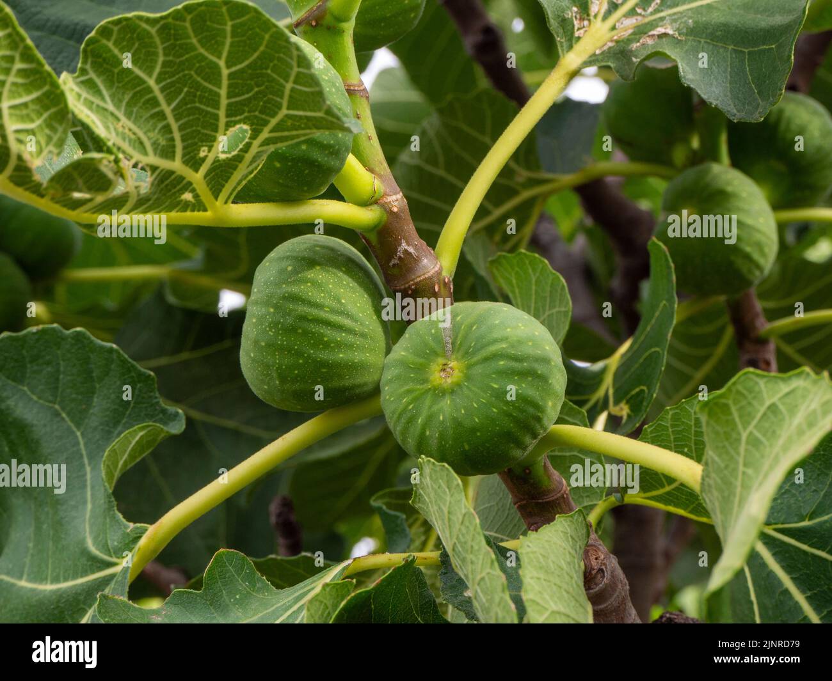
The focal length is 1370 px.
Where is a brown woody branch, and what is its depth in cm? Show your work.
Location: (595, 551)
Opposite edges: (513, 470), (633, 623)
Size in the image = sqrt((633 - 513)**2 + (623 - 470)**2) = 194 px
Physical size ~ 4.9 cm
Distance from the camera = focal length * physical size / size in the image = 1370 * 4.9 / 194 = 34.6 cm
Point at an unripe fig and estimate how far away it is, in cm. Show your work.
Location: (473, 387)
Opposite edges: (384, 415), (560, 360)
Size in the image = sqrt((560 - 384)**2 + (415 - 360)**2) = 184 px
Physical size ~ 4.3 cm
Distance from the camera = focal length * physical size / size in the image = 1370 * 4.3 / 184 = 32.0 cm
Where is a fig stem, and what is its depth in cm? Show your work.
Location: (518, 135)
Opposite edges: (436, 254), (628, 0)
Size in the image = sqrt((628 - 436)**2 + (254 - 0)**2) = 318 px
Physical size ~ 8.5 cm
Distance from the camera = focal length * physical size / size in the image = 1370 * 8.5 / 318 = 36.6 cm
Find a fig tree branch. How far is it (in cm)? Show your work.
Location: (247, 475)
Opposite edges: (132, 557), (377, 395)
Size in the image = sqrt((377 - 132)**2 + (557 - 395)**2) = 294 px
Physical size ~ 7.5 cm
Distance from the camera = focal length * physical size / size in the image = 1370 * 7.5 / 294 = 34.9 cm
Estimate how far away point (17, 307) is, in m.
0.53
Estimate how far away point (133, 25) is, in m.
0.30
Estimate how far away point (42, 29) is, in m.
0.43
